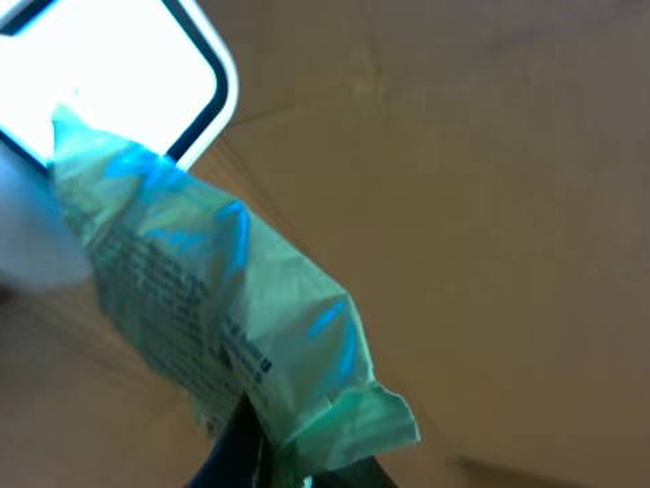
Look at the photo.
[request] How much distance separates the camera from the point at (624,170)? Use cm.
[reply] 25.4 cm.
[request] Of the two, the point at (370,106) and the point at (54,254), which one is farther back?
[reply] The point at (370,106).
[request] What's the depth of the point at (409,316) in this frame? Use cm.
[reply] 44.2 cm.
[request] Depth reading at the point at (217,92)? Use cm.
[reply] 18.1 cm.
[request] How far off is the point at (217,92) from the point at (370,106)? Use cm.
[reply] 11.6 cm.
